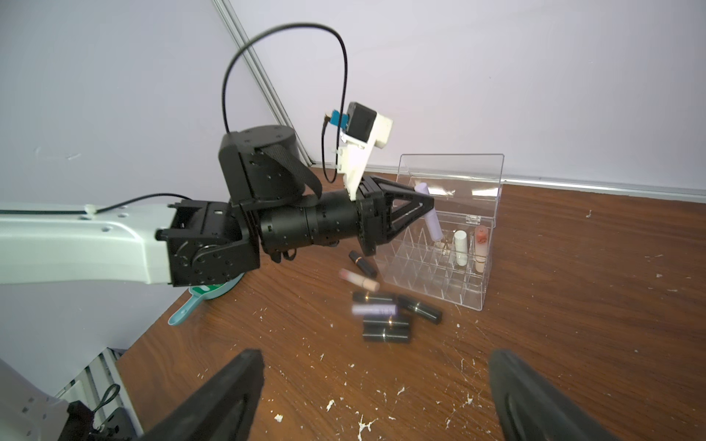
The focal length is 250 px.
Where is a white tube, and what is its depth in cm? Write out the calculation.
Location: (460, 247)
Edge pixels: (459, 230), (462, 266)
Apparent span = √((462 − 459)² + (266 − 230)²) = 36 px
Actual span ≈ 5.9 cm
Distance from the camera = focal length × actual span / apparent span = 250 × 5.9 / 36 = 41.0 cm
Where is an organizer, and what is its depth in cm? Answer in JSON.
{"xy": [470, 291], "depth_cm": 40.5}
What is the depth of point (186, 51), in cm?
61.9
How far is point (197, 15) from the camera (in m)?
0.622
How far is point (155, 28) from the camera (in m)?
0.566
